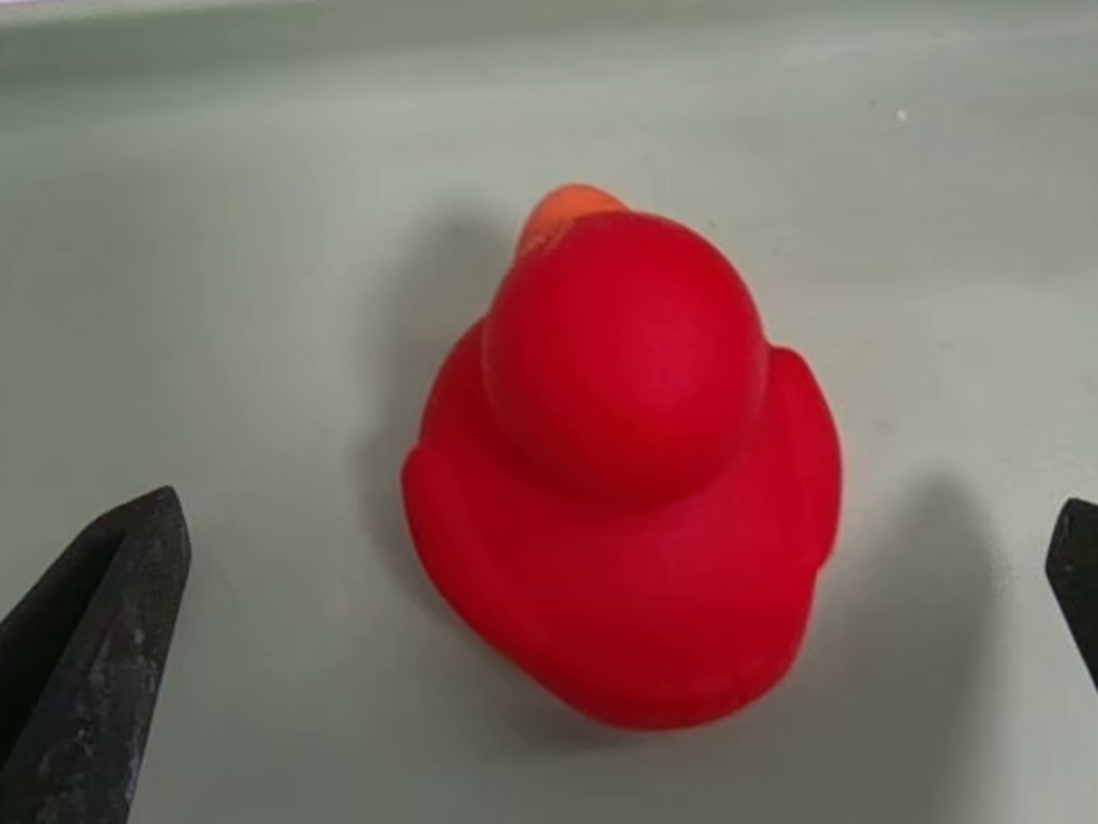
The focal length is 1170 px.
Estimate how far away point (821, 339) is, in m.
0.147
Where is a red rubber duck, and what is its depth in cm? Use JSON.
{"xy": [621, 478], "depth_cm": 11.1}
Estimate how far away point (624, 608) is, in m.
0.118
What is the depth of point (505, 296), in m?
0.111
